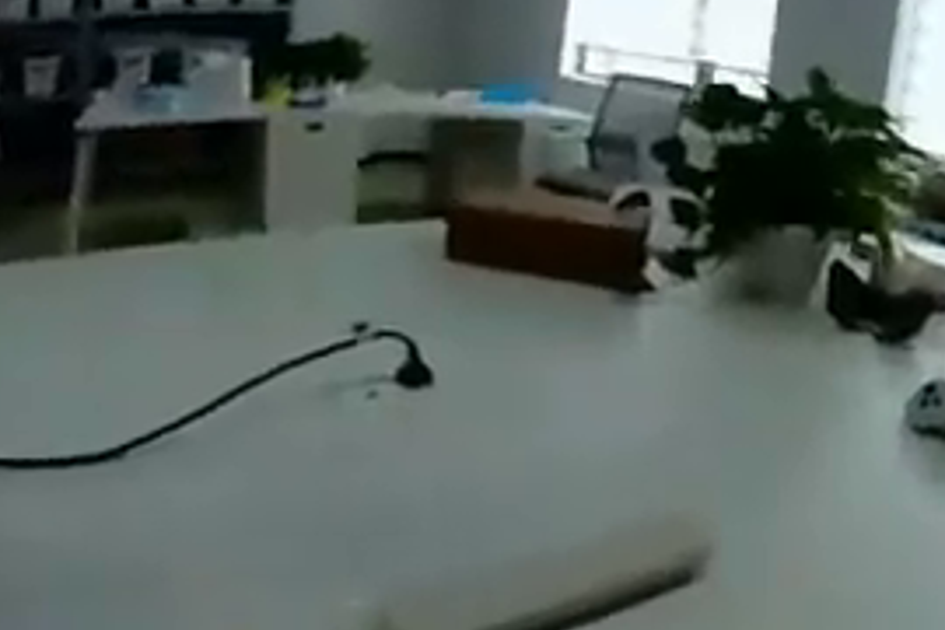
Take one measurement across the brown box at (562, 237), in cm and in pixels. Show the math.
Actual span ~ 30.3 cm
Opposite edges: (448, 217), (645, 252)
Span in the image = sqrt((645 - 448)**2 + (252 - 217)**2) = 200 px
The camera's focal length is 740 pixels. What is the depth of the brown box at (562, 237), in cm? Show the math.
Distance from the camera = focal length * actual span / span in the image = 740 * 30.3 / 200 = 112.1 cm
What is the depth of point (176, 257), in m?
1.01
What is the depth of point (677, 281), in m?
1.16
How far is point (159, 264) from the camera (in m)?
0.98
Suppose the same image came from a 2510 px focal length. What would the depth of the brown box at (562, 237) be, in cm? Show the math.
Distance from the camera = focal length * actual span / span in the image = 2510 * 30.3 / 200 = 380.3 cm
